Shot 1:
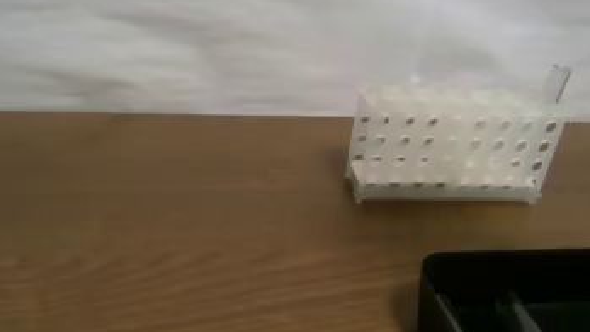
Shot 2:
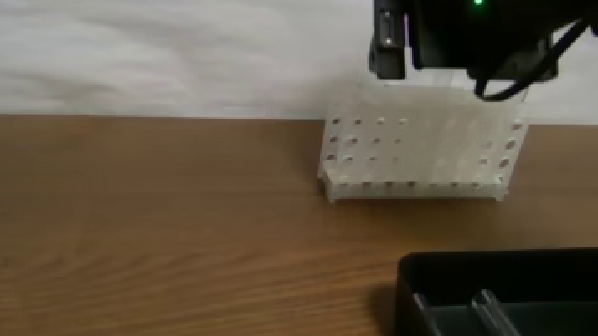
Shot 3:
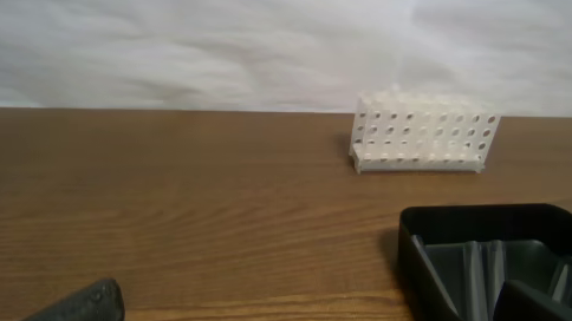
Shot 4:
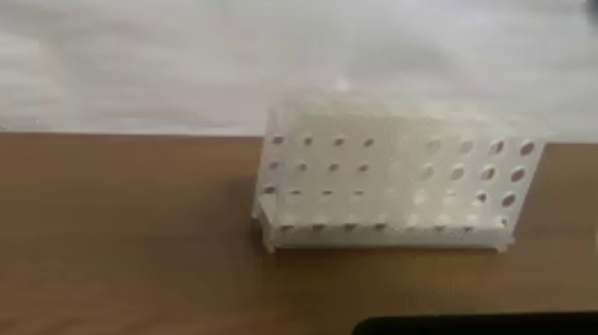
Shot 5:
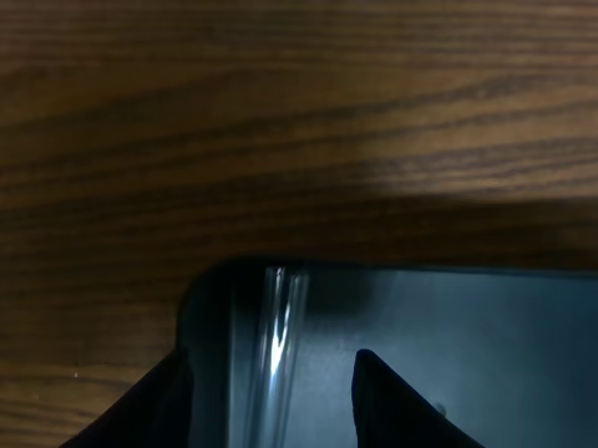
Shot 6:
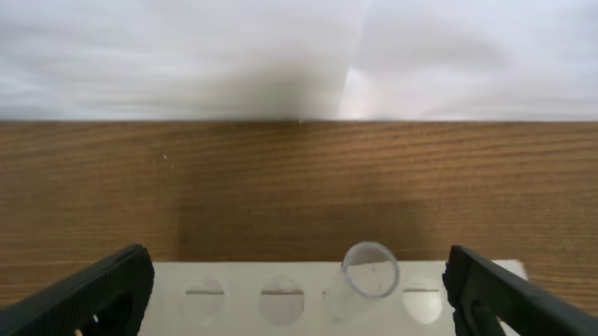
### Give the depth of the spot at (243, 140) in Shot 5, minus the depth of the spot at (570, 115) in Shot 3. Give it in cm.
-54.9 centimetres.

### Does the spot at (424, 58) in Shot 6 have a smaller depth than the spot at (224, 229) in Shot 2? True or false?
True.

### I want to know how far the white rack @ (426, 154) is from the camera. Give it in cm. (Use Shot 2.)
49.9 centimetres.

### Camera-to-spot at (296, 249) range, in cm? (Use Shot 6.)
22.1 centimetres.

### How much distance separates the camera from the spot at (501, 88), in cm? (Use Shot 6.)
24.1 centimetres.

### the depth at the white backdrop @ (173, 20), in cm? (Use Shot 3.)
56.3 centimetres.

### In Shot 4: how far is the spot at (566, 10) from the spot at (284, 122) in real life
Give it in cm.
35.4 centimetres.

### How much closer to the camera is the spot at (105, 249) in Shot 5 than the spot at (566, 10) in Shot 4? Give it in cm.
55.1 centimetres.

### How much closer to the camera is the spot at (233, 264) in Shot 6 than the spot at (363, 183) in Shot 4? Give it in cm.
37.5 centimetres.

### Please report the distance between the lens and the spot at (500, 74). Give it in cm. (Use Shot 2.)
38.5 centimetres.

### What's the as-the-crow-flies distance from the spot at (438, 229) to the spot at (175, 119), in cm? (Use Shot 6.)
24.0 centimetres.

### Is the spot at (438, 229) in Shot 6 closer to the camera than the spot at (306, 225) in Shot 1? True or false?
True.

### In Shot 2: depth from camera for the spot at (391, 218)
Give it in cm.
48.6 centimetres.

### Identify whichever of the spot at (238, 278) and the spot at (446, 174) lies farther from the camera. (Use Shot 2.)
The spot at (446, 174).

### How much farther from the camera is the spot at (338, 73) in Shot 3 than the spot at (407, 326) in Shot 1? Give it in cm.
26.2 centimetres.

